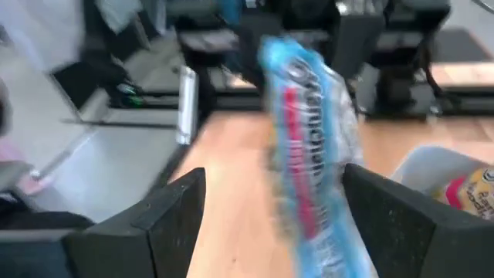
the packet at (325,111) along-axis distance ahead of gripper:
0.7 cm.
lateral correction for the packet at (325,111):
Right.
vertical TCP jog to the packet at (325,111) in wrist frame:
Up by 3.0 cm.
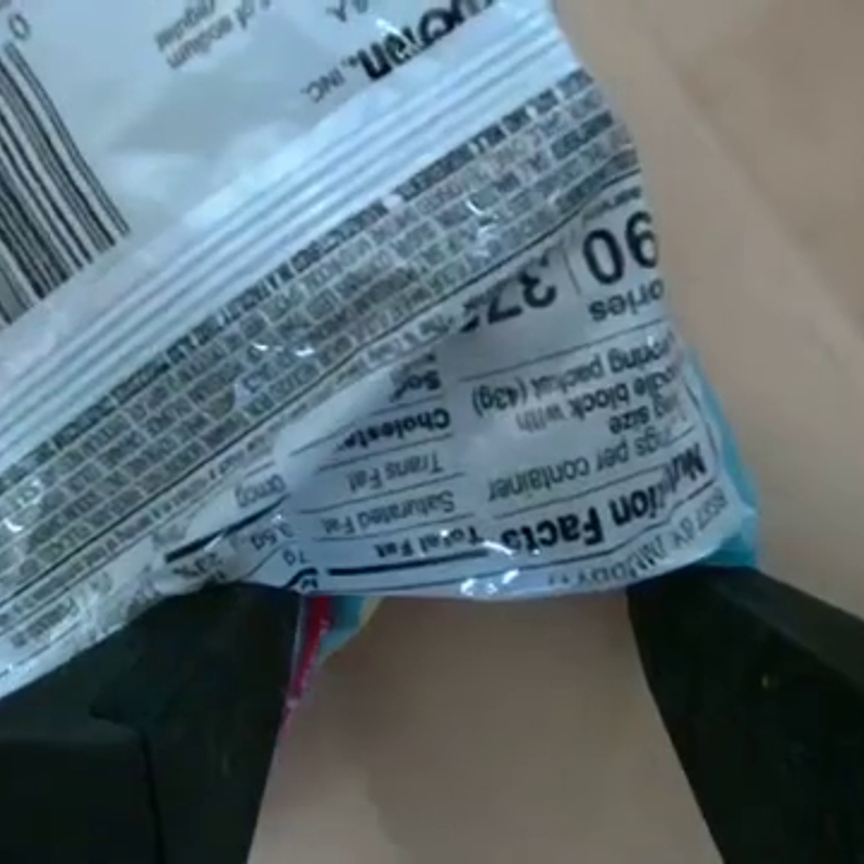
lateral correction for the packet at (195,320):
Left.
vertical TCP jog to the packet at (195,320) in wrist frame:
Up by 4.0 cm.
